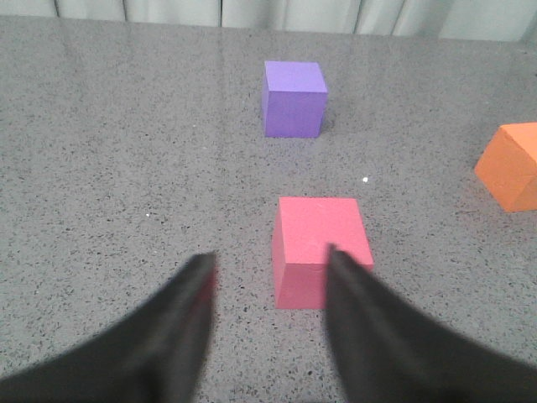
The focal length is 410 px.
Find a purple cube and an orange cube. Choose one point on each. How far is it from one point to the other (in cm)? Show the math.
Purple cube: at (294, 99), depth ≈ 42.6 cm
Orange cube: at (513, 164), depth ≈ 38.6 cm
Difference across the image ≈ 21.4 cm
Depth difference = 42.6 - 38.6 = 4.0 cm
Straight-line distance = √(difference across the image² + depth difference²) = √(21.4² + 4.0²) = 21.8 cm
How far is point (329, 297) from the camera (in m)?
0.12
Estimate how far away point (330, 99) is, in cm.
52.3
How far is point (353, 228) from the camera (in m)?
0.30
